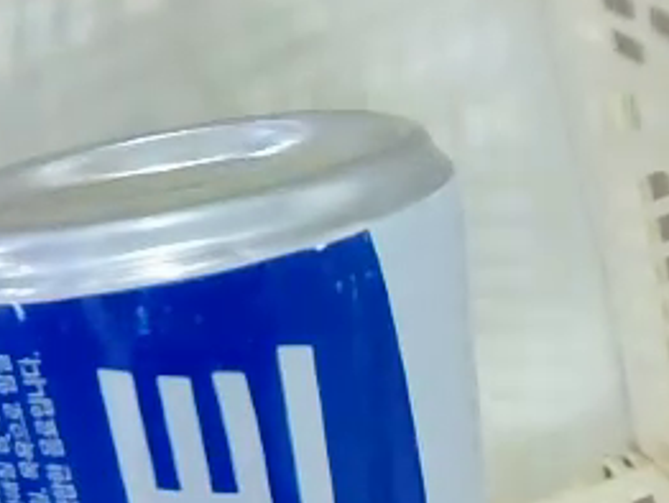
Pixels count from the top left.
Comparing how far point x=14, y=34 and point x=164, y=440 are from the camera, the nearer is point x=164, y=440.
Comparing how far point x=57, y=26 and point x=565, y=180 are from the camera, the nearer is point x=57, y=26.
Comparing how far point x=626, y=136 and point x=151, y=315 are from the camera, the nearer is point x=151, y=315.
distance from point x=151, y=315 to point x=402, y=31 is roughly 198 millimetres
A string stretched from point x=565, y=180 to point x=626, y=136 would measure 26 millimetres.
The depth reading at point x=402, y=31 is 254 millimetres.
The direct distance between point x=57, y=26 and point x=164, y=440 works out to 184 millimetres.
